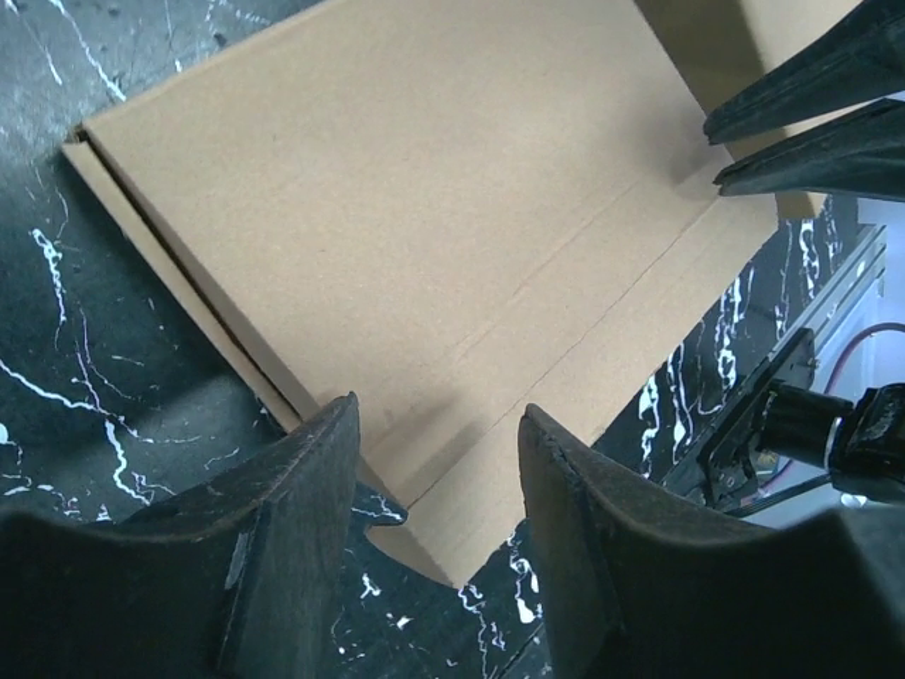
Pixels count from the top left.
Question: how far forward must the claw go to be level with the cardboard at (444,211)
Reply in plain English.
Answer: Only counting the approach direction, the cardboard at (444,211) is forward of the fingertip plane by 0.057 metres.

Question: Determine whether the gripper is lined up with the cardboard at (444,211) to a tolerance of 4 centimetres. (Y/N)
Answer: Y

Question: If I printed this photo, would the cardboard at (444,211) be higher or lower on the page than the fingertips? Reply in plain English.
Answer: The cardboard at (444,211) is higher in the photo.

